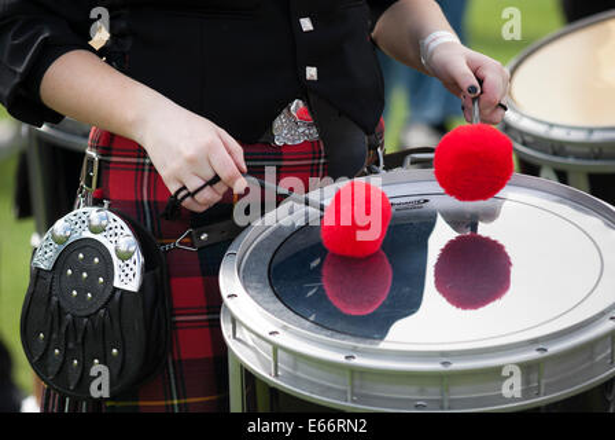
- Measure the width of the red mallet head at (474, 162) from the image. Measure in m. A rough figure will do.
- 0.1 m
